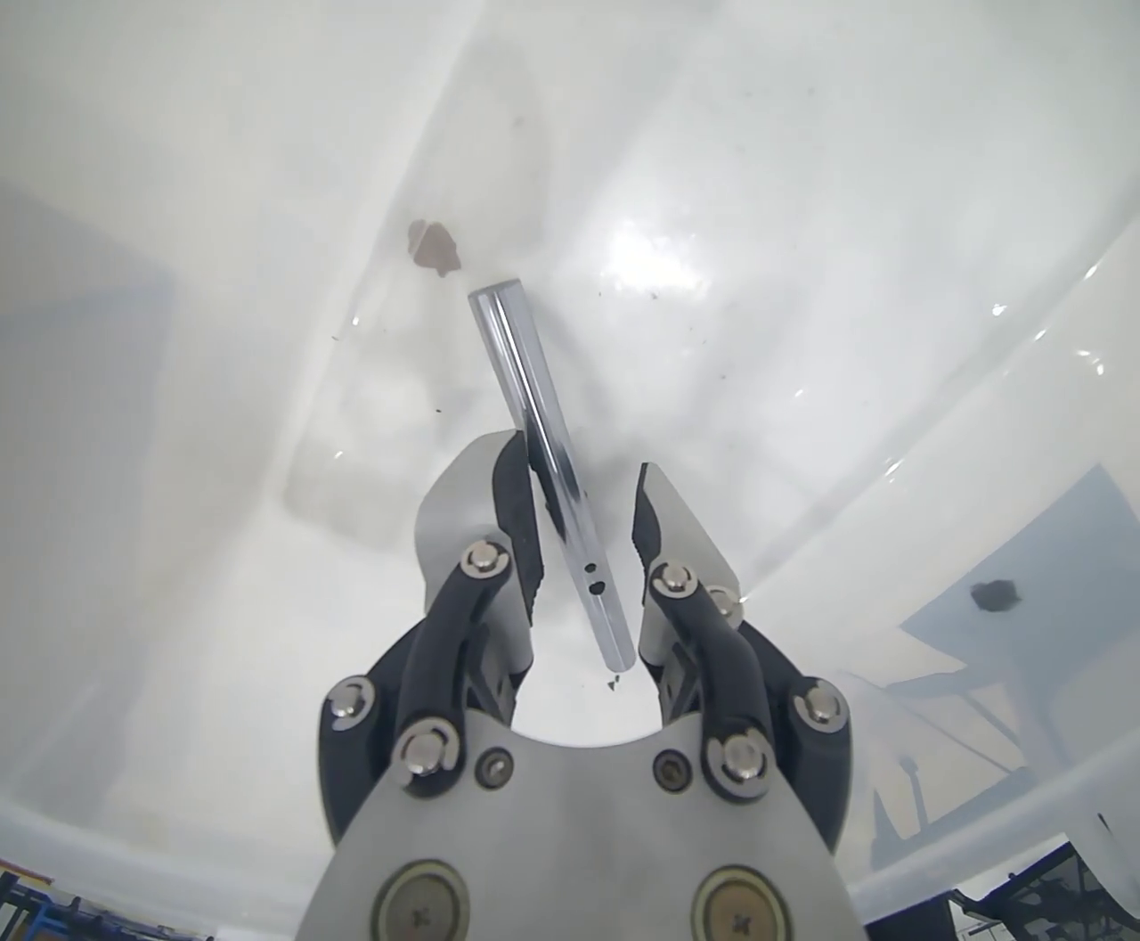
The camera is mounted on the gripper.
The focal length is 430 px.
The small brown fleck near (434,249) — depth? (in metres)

approximately 0.105 m

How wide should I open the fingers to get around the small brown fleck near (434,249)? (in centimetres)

approximately 1.1 cm

